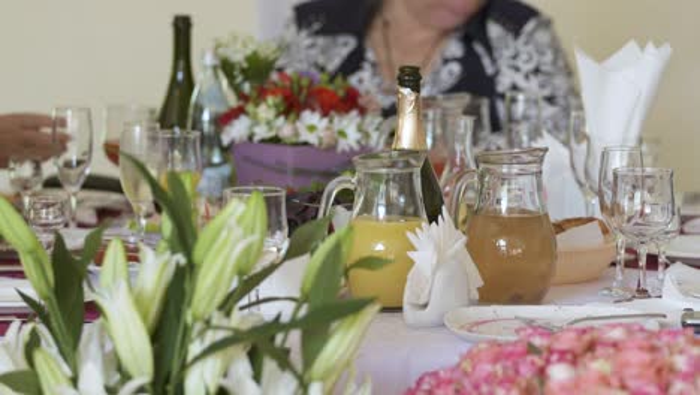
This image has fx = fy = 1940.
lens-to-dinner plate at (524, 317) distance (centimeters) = 210
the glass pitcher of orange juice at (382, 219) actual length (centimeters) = 17
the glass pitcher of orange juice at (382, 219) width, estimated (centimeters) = 12
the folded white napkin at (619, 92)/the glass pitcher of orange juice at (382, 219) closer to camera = glass pitcher of orange juice
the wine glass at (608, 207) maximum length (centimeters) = 19
